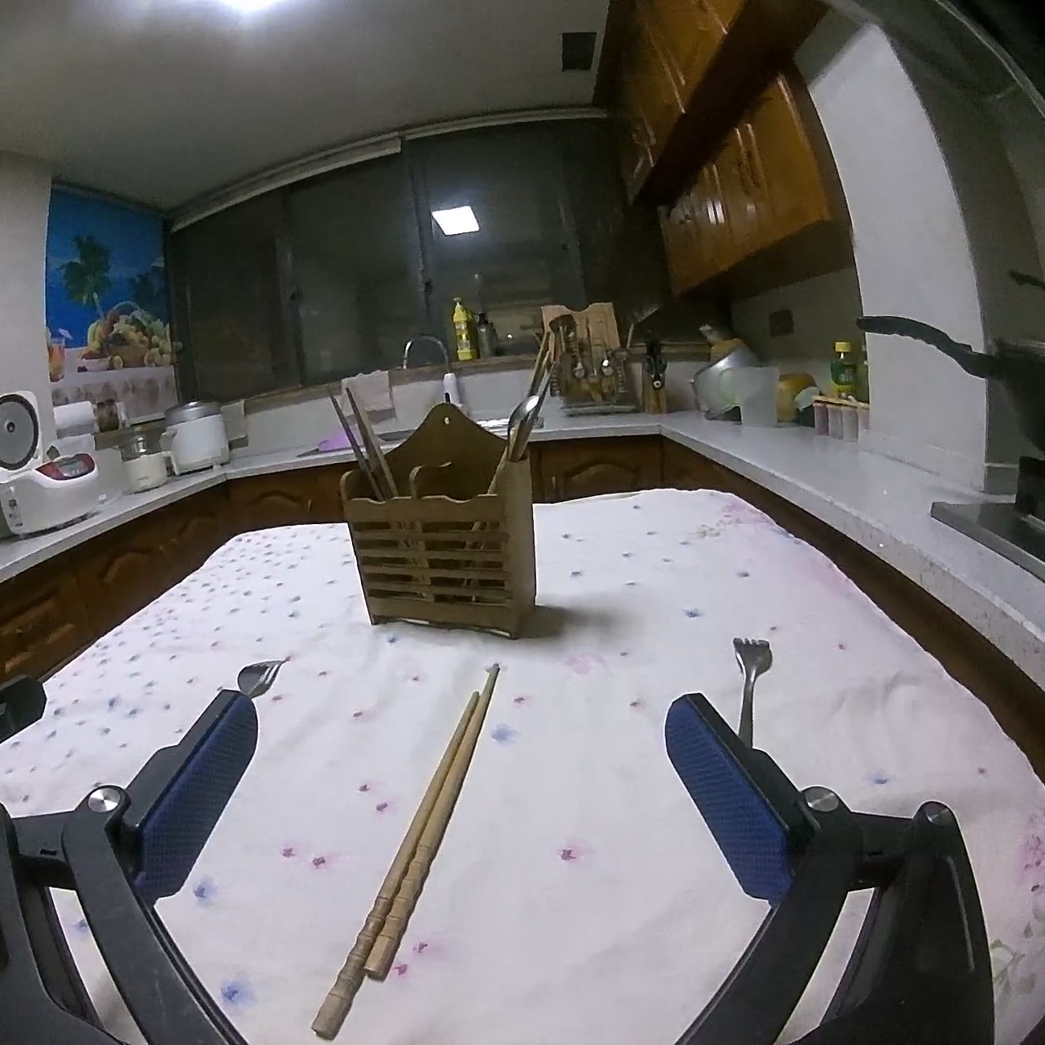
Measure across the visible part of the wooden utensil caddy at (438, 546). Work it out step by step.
Physical span: about 18.9 cm
Edges: (432, 408), (442, 625)
Span in pixels = sqrt((442 - 432)^2 + (625 - 408)^2) = 217 px
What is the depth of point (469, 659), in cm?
36.3
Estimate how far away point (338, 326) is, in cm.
203.7
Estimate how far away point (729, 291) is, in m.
1.437
